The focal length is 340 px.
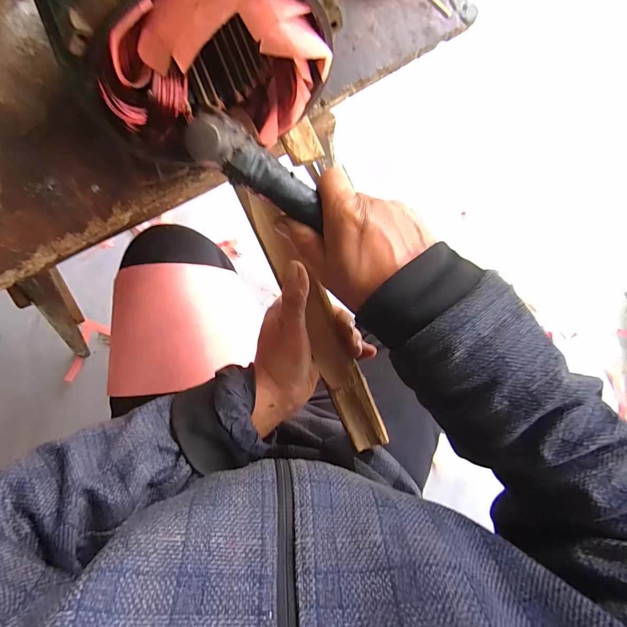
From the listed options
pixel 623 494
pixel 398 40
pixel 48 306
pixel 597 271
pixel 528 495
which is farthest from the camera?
pixel 597 271

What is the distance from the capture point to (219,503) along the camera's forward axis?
0.199 metres

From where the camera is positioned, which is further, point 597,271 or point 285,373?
point 597,271

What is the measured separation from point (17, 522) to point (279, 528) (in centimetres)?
18.0

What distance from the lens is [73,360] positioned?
2.706 ft

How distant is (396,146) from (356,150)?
0.153 m

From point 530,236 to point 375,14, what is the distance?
2.310ft

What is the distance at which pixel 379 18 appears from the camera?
0.365 m

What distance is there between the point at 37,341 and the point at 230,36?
93.1 cm

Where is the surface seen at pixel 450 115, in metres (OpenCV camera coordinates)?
(0.397, -0.574, 0.982)

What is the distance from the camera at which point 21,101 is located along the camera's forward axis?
1.035 feet

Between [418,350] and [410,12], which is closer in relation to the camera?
[418,350]

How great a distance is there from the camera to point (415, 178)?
110.6cm

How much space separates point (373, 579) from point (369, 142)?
1.219 metres

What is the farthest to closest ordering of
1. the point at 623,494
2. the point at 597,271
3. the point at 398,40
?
the point at 597,271, the point at 398,40, the point at 623,494

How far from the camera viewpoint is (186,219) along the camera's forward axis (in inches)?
36.64

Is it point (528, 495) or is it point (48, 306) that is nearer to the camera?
point (528, 495)

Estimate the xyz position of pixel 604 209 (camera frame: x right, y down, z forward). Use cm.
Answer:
(64.8, -23.1, 75.4)

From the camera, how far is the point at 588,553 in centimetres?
21.2

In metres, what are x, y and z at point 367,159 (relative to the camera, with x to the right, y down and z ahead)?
(0.186, -0.531, 1.164)

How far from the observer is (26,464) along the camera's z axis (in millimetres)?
251

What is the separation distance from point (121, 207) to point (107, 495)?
24.3 cm

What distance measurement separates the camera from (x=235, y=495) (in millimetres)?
205
